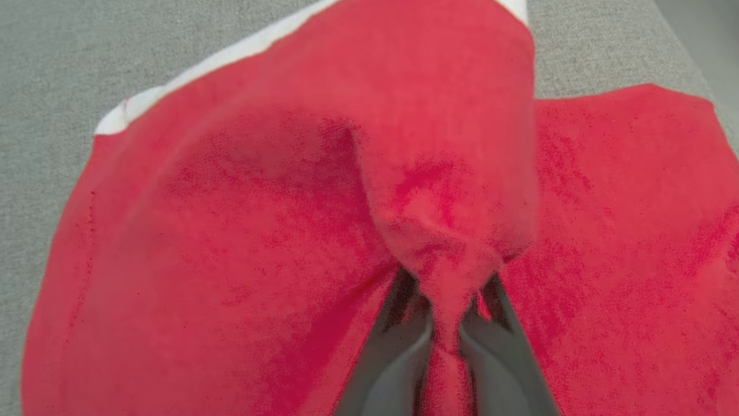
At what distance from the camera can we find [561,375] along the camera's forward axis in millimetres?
157

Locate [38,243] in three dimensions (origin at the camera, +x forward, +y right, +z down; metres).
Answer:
(0.222, -0.139, 0.015)

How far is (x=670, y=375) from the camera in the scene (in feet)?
0.511

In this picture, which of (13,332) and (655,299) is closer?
(655,299)

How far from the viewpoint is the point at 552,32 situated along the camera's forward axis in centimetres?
26.0

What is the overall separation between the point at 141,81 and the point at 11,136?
64 millimetres

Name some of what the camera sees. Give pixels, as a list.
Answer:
- garment (208, 262)

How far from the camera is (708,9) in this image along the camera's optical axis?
74.8 centimetres

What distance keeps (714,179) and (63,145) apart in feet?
0.947

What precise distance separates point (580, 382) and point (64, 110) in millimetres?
260

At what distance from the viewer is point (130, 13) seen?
0.284m

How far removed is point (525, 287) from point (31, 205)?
0.214 metres

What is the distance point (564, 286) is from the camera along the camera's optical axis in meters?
0.171

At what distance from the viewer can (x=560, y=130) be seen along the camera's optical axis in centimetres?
19.8

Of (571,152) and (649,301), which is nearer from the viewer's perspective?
(649,301)

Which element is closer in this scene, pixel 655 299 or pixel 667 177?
pixel 655 299

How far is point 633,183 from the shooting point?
0.613ft

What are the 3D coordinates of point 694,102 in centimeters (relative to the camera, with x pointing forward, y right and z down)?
(20.8, 14.7, -4.8)
